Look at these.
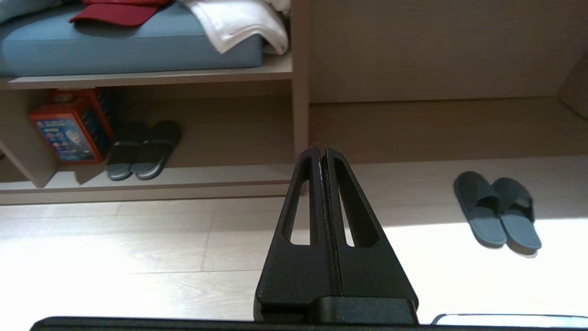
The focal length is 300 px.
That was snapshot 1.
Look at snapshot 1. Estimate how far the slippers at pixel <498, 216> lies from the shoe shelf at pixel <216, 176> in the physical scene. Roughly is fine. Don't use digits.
thirty-four inches
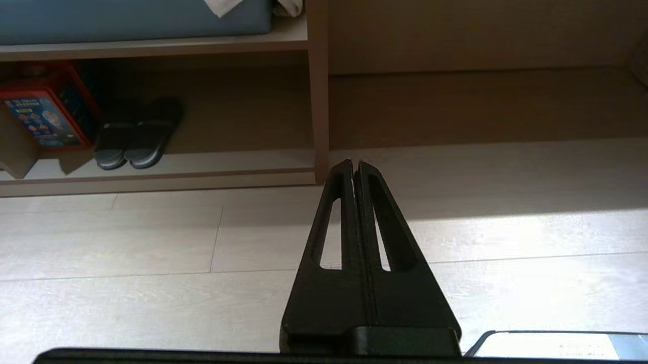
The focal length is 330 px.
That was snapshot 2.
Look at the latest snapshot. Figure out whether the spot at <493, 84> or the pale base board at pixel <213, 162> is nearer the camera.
the pale base board at pixel <213, 162>
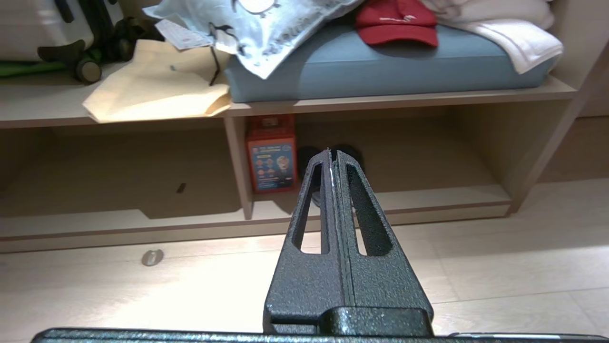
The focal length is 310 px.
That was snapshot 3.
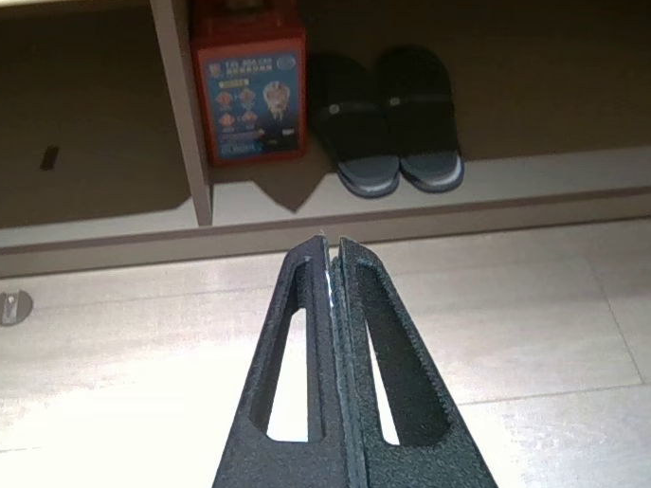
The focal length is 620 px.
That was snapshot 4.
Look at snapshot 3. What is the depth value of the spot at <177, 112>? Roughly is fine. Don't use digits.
twenty-four inches
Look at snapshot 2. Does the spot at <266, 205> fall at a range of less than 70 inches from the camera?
yes
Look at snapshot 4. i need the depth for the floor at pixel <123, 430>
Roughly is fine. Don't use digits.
twenty-eight inches
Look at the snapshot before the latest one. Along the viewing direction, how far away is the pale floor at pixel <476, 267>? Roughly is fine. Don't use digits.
thirty-three inches
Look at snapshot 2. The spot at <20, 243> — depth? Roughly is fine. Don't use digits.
thirty-three inches
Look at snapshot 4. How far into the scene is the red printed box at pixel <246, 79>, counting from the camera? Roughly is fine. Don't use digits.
thirty inches
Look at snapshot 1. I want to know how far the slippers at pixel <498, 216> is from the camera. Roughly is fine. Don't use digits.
thirty-four inches
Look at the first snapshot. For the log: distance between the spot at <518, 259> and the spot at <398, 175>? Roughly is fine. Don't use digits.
sixteen inches
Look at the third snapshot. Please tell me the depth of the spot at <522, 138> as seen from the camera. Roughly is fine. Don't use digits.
thirty-four inches
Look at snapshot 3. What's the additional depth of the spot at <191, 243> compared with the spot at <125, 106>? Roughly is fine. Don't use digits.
eleven inches
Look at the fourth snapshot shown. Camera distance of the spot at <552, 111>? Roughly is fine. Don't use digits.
thirty-eight inches
